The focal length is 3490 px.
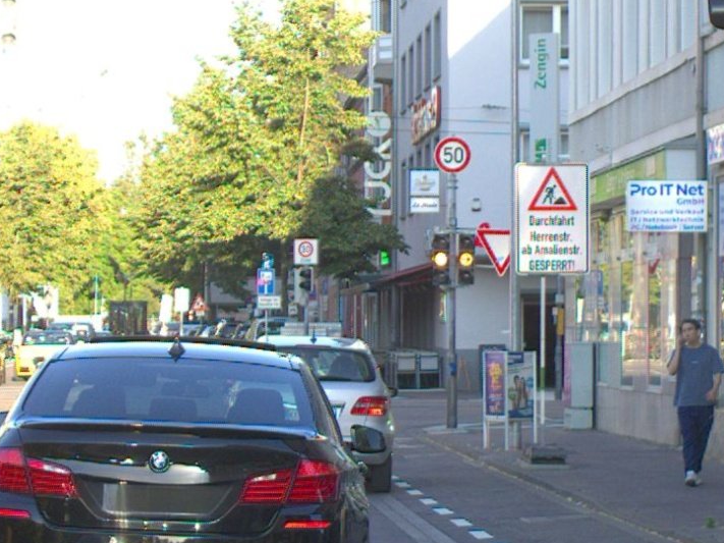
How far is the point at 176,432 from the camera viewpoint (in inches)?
581

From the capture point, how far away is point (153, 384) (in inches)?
578

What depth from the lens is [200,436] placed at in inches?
582

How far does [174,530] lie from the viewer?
14584mm

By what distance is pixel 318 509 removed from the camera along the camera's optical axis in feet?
48.5

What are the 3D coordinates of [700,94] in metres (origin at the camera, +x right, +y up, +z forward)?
(4.38, 2.28, 45.45)

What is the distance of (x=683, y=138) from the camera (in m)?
46.4

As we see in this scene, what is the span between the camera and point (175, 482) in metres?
14.7

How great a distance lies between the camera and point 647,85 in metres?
50.6

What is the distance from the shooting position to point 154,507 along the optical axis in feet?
48.4

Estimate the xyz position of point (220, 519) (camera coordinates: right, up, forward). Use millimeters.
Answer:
(-595, -1033, 14638)
